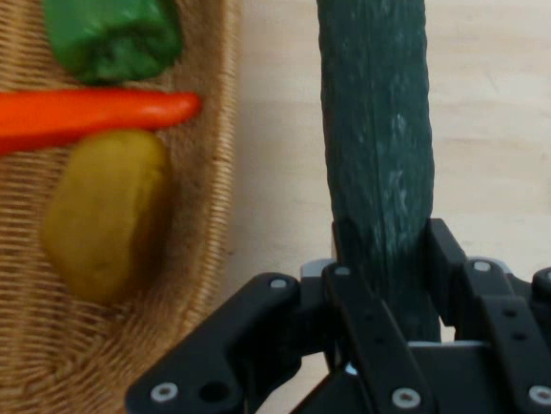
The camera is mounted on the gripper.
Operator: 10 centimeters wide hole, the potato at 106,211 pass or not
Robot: yes
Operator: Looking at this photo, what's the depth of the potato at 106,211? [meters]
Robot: I'd say 0.283 meters.
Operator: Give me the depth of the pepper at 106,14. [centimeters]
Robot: It's 30.0 centimeters away.
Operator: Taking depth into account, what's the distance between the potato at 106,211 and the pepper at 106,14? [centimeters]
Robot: Straight line: 10.2 centimeters.
